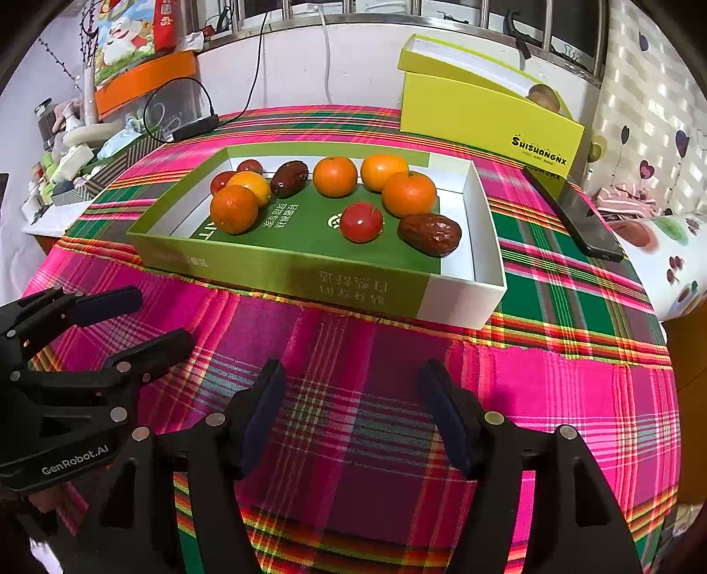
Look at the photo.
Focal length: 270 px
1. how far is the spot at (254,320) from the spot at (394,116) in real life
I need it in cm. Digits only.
44.3
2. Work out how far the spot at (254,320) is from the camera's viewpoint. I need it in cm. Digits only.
14.3
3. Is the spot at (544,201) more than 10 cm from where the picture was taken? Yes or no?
Yes.
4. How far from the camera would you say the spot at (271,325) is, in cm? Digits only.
14.2
